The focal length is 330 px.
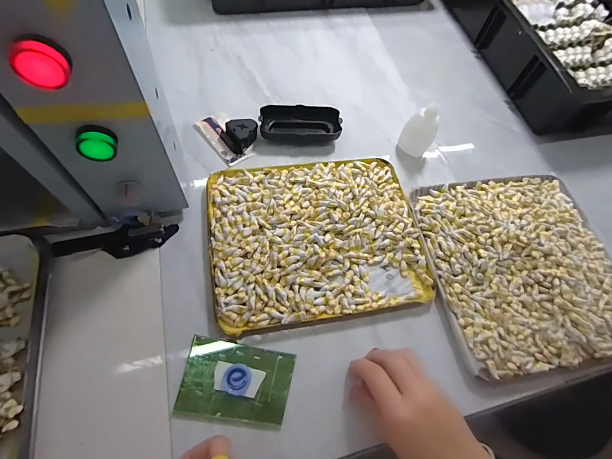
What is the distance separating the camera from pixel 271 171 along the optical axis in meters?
0.411

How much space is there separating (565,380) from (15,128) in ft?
1.825

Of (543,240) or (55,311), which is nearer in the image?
(55,311)

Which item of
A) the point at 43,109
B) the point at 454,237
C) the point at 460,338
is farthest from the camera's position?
the point at 454,237

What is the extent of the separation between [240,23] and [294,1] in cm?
10.2

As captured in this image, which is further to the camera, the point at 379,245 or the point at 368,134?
the point at 368,134

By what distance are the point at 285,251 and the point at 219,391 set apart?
0.150 metres

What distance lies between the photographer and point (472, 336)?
0.348 metres

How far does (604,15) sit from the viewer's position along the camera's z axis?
0.600 metres

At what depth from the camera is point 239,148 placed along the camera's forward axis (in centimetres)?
43.2

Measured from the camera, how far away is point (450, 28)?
2.012ft

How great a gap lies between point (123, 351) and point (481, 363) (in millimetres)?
381

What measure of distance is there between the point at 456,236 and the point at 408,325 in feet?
0.402

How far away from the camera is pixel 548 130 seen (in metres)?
0.484

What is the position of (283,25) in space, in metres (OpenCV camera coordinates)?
(-0.039, -0.359, 0.572)

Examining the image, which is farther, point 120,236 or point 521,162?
point 521,162

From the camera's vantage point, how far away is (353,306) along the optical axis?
353 millimetres

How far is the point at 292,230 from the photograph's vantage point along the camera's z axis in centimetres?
37.3

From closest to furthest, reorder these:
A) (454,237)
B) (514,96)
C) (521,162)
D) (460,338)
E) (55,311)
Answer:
(55,311) < (460,338) < (454,237) < (521,162) < (514,96)

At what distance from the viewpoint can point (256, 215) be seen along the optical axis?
1.245 ft

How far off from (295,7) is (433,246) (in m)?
0.485

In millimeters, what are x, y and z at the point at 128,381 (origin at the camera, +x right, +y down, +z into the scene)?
(-192, 165, 352)

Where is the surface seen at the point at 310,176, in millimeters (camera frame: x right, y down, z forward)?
(6, -67, 412)
